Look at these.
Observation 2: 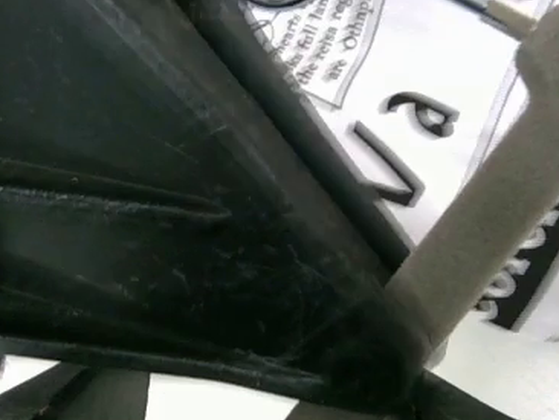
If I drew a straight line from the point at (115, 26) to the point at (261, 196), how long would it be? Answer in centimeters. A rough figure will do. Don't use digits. three centimetres
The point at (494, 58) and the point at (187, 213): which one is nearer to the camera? the point at (187, 213)
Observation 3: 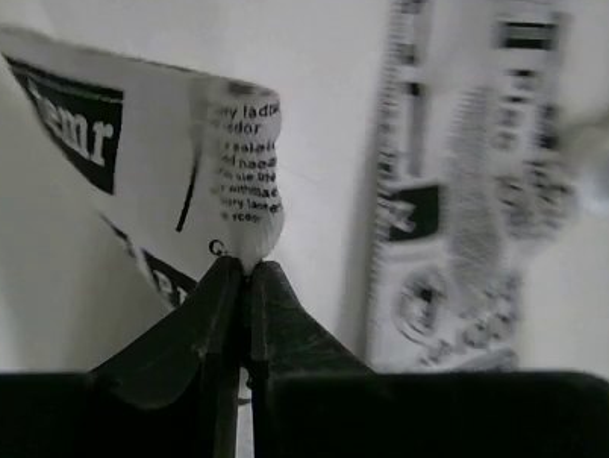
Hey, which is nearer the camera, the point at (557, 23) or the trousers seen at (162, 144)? the trousers seen at (162, 144)
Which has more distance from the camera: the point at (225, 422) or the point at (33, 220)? the point at (33, 220)
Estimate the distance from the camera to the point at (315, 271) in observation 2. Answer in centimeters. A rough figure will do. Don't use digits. eight centimetres
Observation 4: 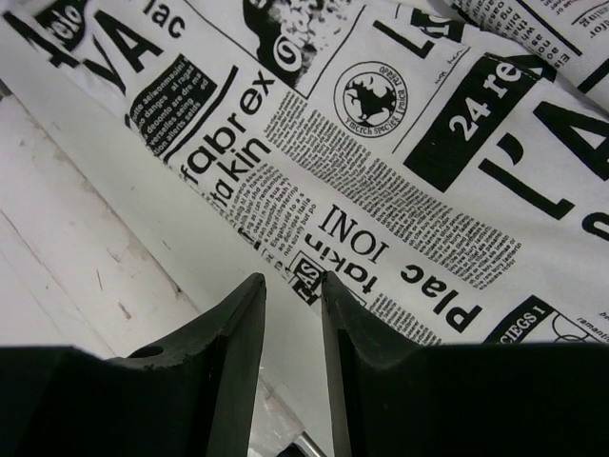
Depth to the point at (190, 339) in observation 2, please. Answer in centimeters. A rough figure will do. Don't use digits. nine centimetres
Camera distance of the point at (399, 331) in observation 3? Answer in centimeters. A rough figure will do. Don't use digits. thirty-seven centimetres
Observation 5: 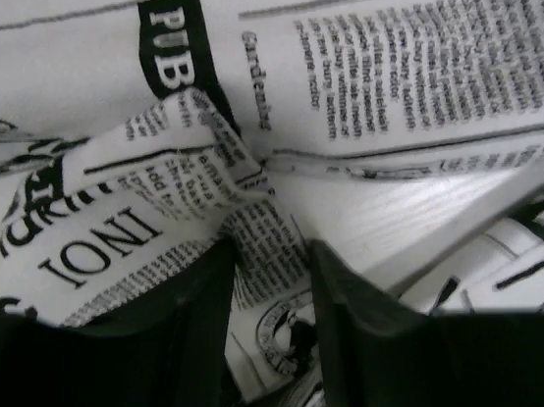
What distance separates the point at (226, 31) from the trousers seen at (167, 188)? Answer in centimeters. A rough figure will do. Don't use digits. five centimetres
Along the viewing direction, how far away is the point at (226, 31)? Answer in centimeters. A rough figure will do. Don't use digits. eleven centimetres
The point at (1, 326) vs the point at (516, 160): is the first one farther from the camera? no
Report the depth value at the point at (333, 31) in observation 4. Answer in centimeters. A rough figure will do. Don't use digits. twenty-five centimetres
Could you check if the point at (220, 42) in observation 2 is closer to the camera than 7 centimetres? no
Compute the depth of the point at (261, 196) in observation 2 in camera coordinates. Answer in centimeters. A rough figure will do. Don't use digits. eight centimetres
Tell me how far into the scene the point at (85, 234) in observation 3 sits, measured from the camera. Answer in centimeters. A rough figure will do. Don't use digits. twenty-seven centimetres
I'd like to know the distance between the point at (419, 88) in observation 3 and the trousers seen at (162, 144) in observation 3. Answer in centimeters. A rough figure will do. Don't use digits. twenty-two centimetres
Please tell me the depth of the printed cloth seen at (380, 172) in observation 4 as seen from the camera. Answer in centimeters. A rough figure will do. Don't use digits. twenty-five centimetres
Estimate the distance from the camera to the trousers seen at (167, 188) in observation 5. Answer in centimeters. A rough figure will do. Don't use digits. thirteen centimetres
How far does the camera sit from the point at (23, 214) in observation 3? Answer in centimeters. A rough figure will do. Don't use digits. twenty-five centimetres
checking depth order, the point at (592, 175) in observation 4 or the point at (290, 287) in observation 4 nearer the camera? the point at (592, 175) in observation 4
